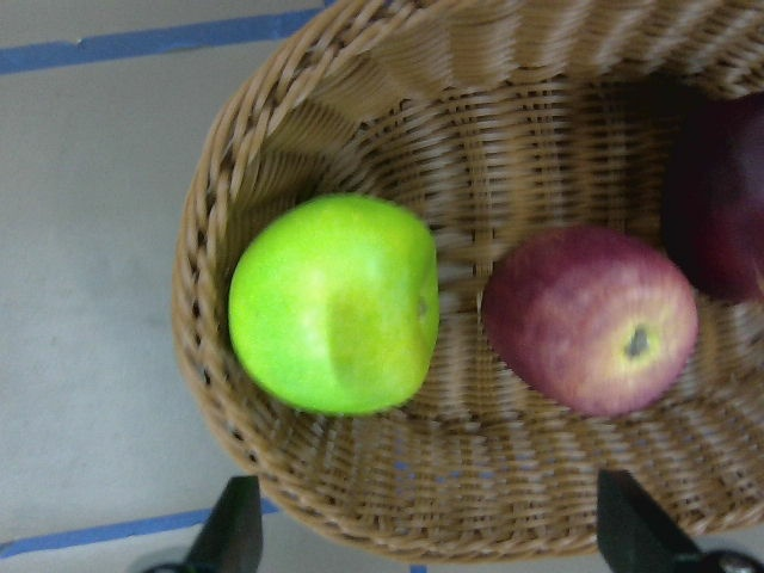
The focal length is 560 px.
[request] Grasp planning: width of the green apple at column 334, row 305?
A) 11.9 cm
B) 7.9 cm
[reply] B)
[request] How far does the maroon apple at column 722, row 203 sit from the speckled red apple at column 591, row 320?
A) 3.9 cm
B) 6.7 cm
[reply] B)
